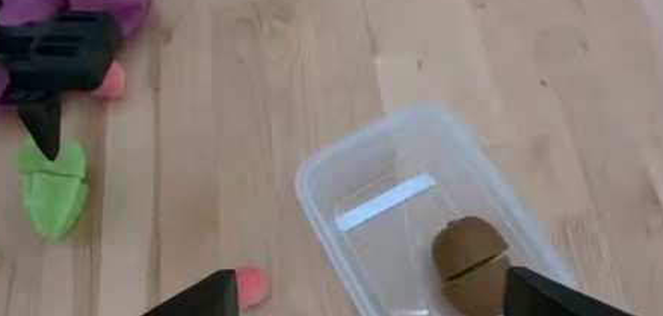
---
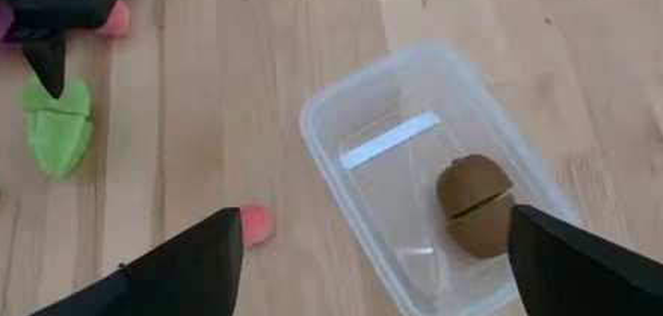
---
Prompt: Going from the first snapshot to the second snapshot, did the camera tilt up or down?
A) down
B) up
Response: A

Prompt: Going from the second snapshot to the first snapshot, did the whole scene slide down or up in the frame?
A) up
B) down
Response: B

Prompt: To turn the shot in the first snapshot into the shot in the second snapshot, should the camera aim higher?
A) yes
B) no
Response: B

